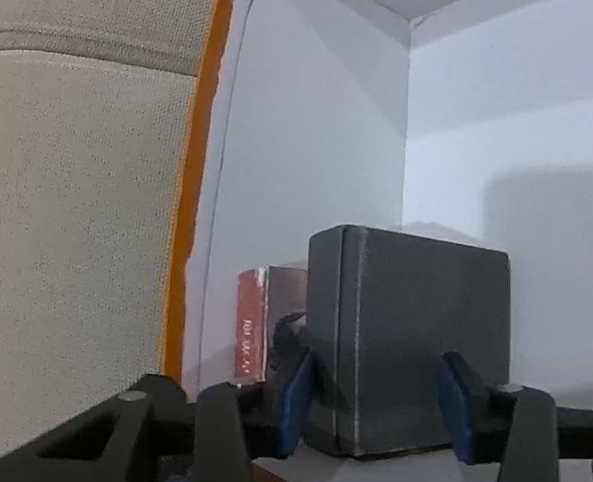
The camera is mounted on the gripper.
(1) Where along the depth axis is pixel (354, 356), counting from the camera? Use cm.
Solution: Approximately 12.9 cm.
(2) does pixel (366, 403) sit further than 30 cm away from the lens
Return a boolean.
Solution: False
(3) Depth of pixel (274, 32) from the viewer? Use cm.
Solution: Approximately 20.8 cm.
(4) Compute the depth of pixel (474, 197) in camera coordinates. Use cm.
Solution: Approximately 21.0 cm.
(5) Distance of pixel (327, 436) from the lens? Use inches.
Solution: Approximately 5.2 in.
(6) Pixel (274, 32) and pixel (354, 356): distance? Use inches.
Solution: Approximately 5.7 in.
